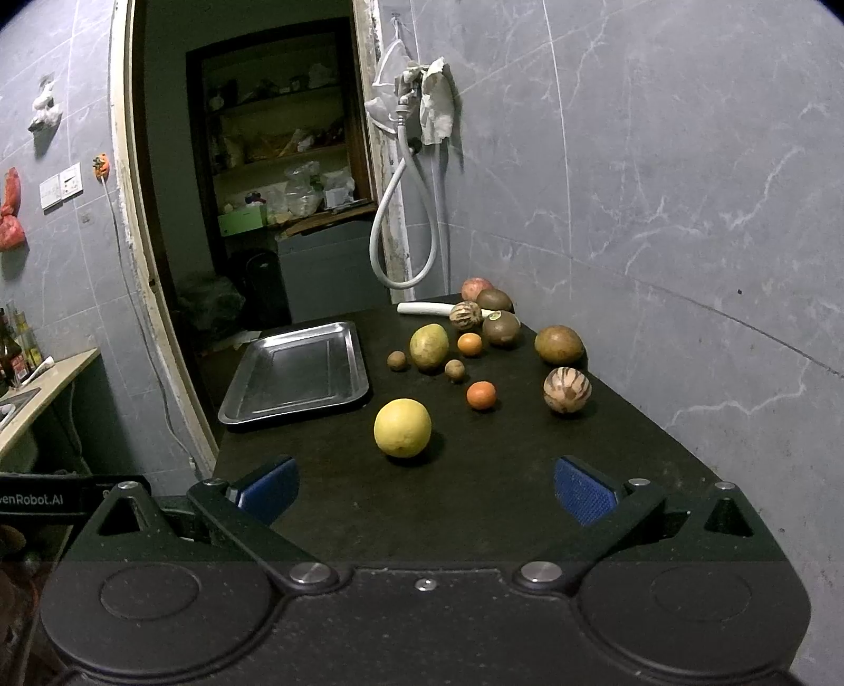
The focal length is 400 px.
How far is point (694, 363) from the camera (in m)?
0.329
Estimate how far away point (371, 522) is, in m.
0.324
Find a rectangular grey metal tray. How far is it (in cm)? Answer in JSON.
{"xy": [303, 370], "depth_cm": 60.8}
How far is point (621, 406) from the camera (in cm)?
43.5
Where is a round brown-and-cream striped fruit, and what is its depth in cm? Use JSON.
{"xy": [567, 389], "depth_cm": 40.9}
